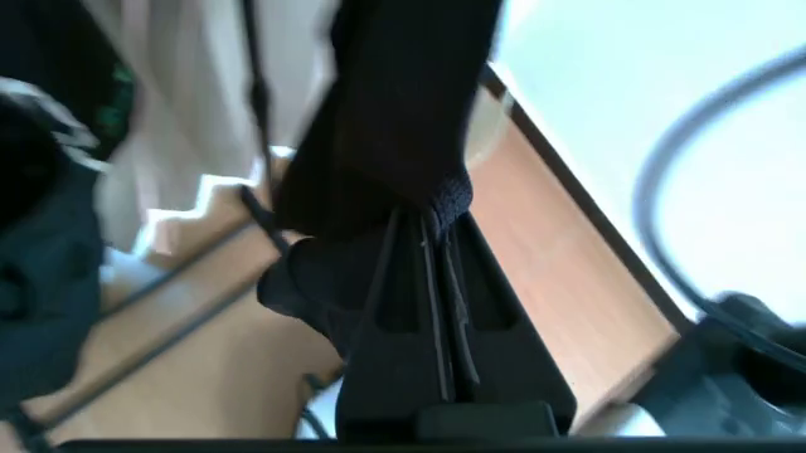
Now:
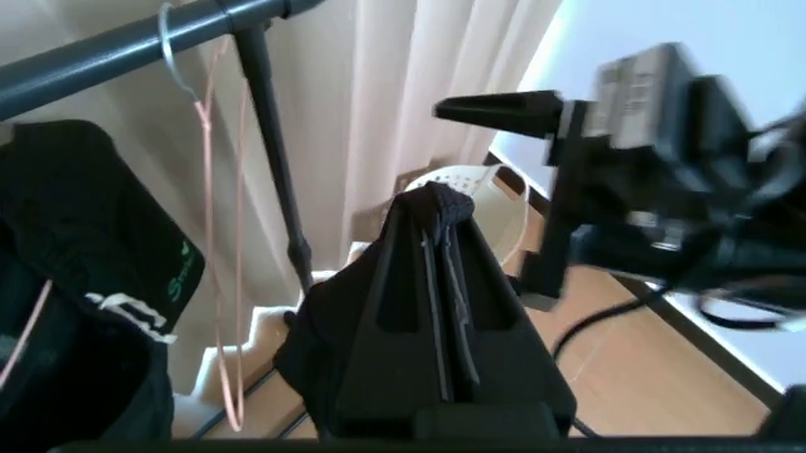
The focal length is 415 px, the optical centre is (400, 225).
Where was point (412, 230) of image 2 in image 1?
on the gripper
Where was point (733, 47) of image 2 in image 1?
out of view
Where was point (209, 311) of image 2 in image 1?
[154, 167]
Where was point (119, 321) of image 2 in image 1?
[27, 119]
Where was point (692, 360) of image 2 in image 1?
[623, 282]
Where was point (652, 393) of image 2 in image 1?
[583, 306]
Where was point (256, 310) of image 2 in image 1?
[206, 177]
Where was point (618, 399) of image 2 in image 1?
[552, 307]
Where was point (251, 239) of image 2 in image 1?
[204, 88]
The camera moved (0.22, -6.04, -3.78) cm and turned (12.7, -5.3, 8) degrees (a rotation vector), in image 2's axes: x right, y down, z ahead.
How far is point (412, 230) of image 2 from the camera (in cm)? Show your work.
In image 1: it moves with the camera, so can't triangulate
Depth ≈ 11.4 cm
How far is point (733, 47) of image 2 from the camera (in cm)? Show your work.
In image 1: out of view, so can't triangulate
Depth ≈ 90.7 cm
